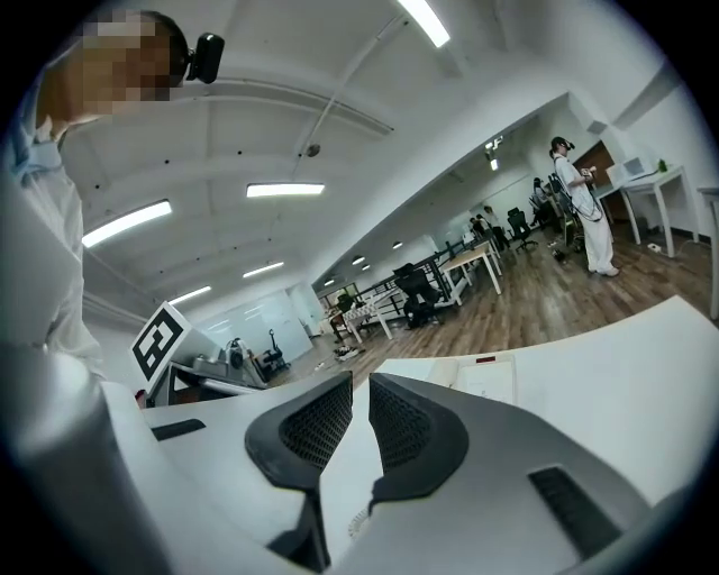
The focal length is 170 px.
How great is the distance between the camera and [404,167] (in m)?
2.519

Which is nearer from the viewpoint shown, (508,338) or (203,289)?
(508,338)

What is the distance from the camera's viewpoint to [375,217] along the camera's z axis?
3.307m

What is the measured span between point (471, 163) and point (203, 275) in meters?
9.071

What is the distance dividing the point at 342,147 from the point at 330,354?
13.835 ft

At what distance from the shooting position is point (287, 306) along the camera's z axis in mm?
5230

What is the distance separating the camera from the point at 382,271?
5671mm

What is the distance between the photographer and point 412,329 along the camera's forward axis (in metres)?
2.822

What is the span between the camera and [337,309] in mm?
4667

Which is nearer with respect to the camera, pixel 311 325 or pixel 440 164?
pixel 440 164

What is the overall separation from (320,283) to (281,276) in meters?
1.399

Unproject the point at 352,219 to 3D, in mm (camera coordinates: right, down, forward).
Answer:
(-180, -1602, 3785)

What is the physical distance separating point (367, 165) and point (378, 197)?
70.9cm

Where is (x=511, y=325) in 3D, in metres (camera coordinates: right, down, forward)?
(1.553, 0.380, 1.370)

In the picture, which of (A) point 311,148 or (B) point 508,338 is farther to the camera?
(A) point 311,148

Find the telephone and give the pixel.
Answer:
[494, 377]

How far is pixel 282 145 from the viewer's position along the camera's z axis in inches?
77.58

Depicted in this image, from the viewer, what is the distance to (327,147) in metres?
2.401
